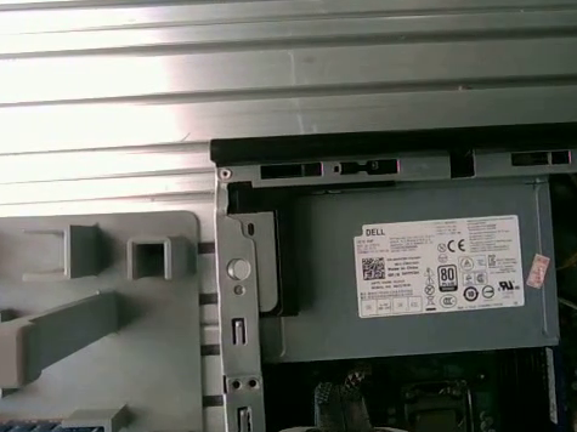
Q: Which has the larger distance to the camera, the fixture at pixel x=57, y=333 or the spot at pixel x=238, y=52?
1: the spot at pixel x=238, y=52
2: the fixture at pixel x=57, y=333
A: 1
Q: What's the depth of the spot at pixel x=397, y=283 in this frame?
1: 38.6 cm
2: 67.9 cm
3: 21.9 cm
4: 119.5 cm
A: 3
Q: Please verify whether the lens is less than 20 cm from the ram at pixel x=7, y=430.
1: No
2: Yes
A: 1
Q: The spot at pixel x=456, y=268 and the spot at pixel x=188, y=141: which one is nearer to the camera?
1: the spot at pixel x=456, y=268
2: the spot at pixel x=188, y=141
A: 1
Q: What distance separates the spot at pixel x=407, y=271 from the camera?
1: 34.5 cm
2: 14.0 cm
3: 21.9 cm
4: 8.9 cm
A: 3
